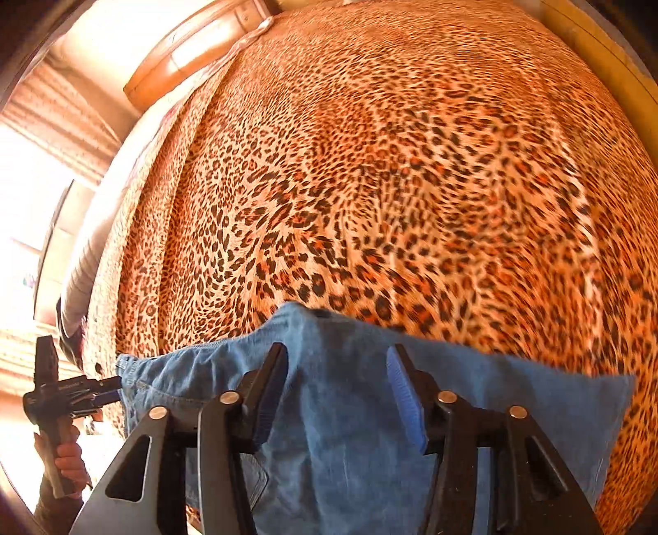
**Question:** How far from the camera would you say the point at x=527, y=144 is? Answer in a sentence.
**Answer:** Measured from the camera, the point at x=527, y=144 is 17.1 cm away.

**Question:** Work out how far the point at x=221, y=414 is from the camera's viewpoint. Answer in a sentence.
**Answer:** The distance from the camera to the point at x=221, y=414 comes out to 6.5 cm.

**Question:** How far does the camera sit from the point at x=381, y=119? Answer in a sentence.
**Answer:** The scene depth at the point at x=381, y=119 is 24.6 cm.

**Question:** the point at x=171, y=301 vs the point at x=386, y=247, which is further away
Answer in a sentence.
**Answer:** Out of the point at x=171, y=301 and the point at x=386, y=247, the one further from the camera is the point at x=171, y=301.

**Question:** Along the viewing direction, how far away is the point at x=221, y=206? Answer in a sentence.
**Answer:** The point at x=221, y=206 sits 31.4 cm from the camera.

